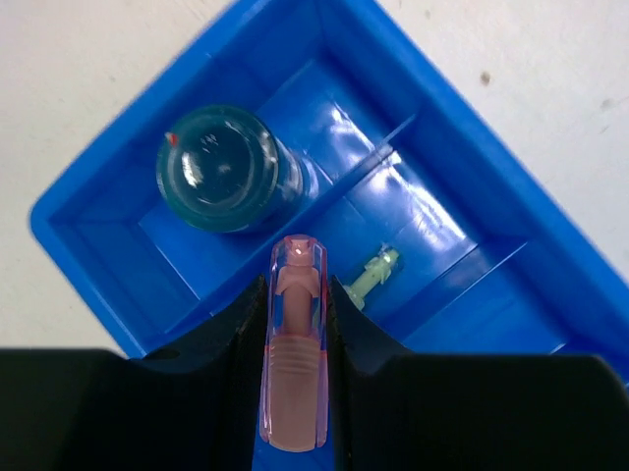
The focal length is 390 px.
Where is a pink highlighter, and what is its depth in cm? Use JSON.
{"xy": [293, 394], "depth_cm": 13.9}
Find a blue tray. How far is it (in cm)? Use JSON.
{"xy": [501, 277], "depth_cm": 24.0}
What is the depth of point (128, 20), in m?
0.271
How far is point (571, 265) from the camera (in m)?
0.164
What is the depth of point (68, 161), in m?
0.281
